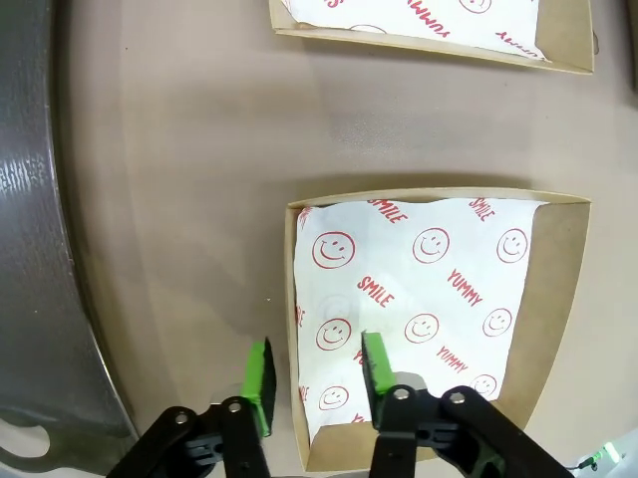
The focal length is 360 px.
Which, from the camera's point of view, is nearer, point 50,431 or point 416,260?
point 416,260

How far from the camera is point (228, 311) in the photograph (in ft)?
0.538

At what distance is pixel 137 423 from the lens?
18.7 centimetres

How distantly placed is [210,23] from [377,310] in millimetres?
148

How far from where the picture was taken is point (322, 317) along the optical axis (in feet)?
0.534

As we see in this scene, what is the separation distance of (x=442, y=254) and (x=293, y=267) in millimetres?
70

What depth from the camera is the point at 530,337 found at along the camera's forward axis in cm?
16.8

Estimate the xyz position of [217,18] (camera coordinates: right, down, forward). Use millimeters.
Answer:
(-41, -91, 122)

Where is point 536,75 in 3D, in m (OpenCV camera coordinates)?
(0.103, -0.080, 0.136)

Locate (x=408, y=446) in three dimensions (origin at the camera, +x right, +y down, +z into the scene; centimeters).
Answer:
(2.2, 5.1, 7.9)

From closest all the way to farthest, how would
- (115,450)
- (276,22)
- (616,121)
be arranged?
1. (276,22)
2. (616,121)
3. (115,450)

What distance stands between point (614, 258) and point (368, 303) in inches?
6.41

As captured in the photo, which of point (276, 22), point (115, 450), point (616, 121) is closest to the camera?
point (276, 22)

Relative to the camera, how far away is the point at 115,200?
143 millimetres

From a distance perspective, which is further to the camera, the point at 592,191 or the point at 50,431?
the point at 50,431

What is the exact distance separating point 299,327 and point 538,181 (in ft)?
0.444

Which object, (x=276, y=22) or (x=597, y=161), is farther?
(x=597, y=161)

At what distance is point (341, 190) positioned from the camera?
5.88 inches

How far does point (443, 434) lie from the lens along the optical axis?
0.294ft

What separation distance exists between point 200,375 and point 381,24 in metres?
0.188

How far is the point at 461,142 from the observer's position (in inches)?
5.71

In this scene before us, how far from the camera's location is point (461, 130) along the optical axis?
14.3cm

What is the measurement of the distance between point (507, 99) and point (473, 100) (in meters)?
0.019
